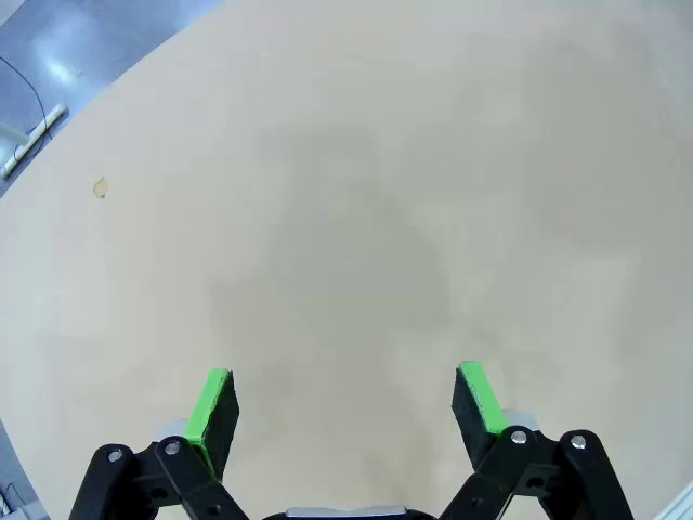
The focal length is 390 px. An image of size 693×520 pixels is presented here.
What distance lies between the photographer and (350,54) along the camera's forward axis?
278mm

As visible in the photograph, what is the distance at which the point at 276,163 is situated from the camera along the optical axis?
0.27 meters

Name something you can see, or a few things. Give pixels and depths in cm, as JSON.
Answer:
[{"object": "bare tan table", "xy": [357, 195], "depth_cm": 26.3}]

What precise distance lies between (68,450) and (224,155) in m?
0.30

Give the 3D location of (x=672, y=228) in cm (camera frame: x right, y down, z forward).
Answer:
(26.0, -3.1, 23.4)

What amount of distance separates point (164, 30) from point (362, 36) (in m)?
1.61

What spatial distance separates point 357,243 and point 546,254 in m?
0.13

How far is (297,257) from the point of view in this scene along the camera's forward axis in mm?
263

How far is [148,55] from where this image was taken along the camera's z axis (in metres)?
0.30

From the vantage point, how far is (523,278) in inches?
9.62

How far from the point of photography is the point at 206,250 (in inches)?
10.66

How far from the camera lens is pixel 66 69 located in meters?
1.44

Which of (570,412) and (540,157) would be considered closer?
(570,412)

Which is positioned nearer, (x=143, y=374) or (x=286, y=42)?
(x=143, y=374)

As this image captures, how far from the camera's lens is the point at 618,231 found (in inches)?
9.43

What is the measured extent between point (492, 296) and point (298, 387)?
0.464ft

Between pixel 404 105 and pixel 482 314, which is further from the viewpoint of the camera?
pixel 404 105

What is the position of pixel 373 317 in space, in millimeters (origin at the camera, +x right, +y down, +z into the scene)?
(18, 33, 252)
